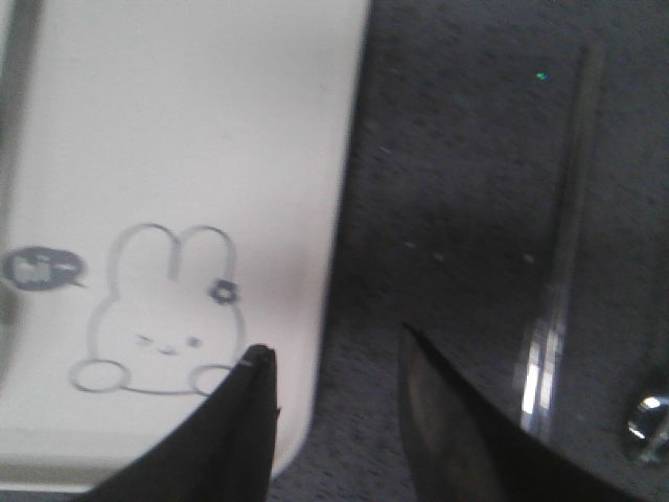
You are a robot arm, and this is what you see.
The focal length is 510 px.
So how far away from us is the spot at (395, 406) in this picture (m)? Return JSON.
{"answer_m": 0.221}
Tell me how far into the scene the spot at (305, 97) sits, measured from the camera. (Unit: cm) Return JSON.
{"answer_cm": 21.1}
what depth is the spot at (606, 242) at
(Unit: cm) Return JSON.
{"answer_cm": 22.6}
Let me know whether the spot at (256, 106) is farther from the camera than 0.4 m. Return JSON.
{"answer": false}
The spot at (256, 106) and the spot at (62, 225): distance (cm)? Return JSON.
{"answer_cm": 9.1}
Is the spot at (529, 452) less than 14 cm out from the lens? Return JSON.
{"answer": true}
